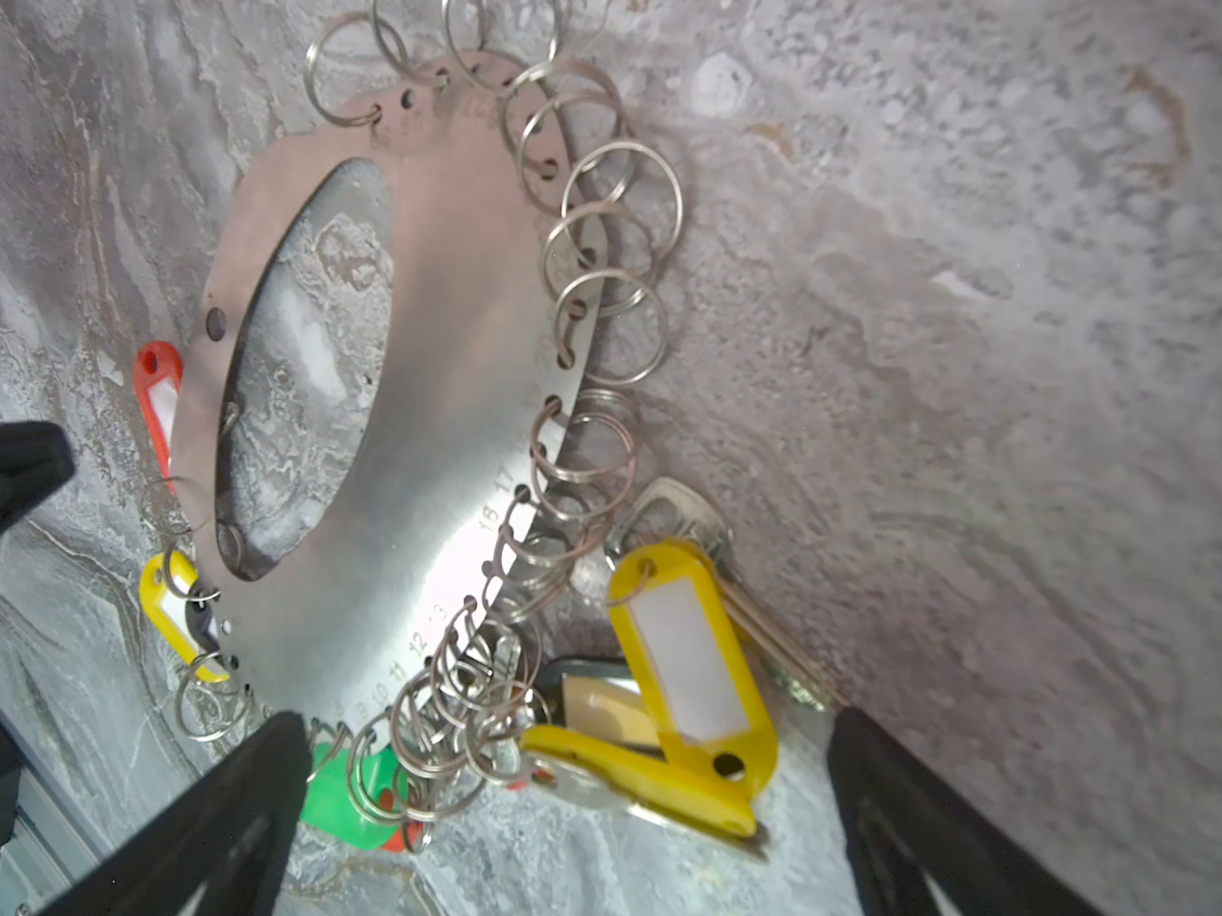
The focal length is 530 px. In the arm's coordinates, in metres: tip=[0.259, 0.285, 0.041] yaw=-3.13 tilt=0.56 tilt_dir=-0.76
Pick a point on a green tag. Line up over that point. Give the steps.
Green tag: at (329, 812)
Where the gripper would land: (600, 675)
Gap right in the picture ≈ -0.082 m
Gap up in the picture ≈ -0.055 m
Picture right, in the arm's axes = (cos(yaw), sin(yaw)) = (cos(-3.13), sin(-3.13)) = (-1.000, -0.012)
Picture up, in the arm's axes = (-sin(yaw), cos(yaw)) = (0.012, -1.000)
Move = gap right · picture right + gap up · picture up = -0.082 · (-1.000, -0.012) + (-0.055) · (0.012, -1.000) = (0.081, 0.056) m
Target = tip + move = (0.259, 0.285) + (0.081, 0.056) = (0.340, 0.341) m
Length of the move = √(0.081² + 0.056²) = 0.098 m
Lined up already (within 0.02 m)? 0.098 ≥ 0.02, so no
